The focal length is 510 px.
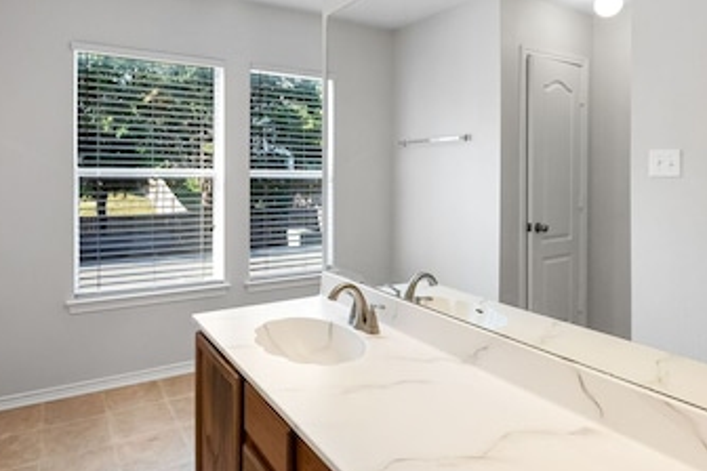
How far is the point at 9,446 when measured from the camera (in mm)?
2323

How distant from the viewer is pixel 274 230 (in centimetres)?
345

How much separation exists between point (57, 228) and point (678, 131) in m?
2.88

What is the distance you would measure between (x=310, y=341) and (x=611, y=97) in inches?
46.8

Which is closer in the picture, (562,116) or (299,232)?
(562,116)

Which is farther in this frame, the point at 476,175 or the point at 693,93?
the point at 476,175

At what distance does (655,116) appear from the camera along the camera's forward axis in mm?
1088

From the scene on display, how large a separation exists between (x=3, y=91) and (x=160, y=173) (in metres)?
0.94

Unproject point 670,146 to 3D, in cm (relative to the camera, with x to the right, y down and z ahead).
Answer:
(62, -19, 108)

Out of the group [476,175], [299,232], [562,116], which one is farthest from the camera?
[299,232]

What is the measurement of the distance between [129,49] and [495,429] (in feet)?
9.13

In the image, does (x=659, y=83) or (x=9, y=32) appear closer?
(x=659, y=83)

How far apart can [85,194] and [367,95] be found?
1890 millimetres

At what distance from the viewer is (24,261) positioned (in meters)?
2.66

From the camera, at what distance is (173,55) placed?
2.95 metres

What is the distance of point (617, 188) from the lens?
3.86 feet

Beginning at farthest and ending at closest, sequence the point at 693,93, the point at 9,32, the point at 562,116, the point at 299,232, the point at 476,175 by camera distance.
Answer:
the point at 299,232, the point at 9,32, the point at 476,175, the point at 562,116, the point at 693,93

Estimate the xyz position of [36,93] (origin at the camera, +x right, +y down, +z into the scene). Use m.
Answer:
(-1.76, -0.79, 2.59)

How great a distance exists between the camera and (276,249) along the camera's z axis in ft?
11.4

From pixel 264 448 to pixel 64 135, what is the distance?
2284mm

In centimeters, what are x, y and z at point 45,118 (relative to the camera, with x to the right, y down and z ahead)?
(-173, -66, 263)

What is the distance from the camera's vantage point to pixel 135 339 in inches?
120

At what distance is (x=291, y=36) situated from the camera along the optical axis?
335cm
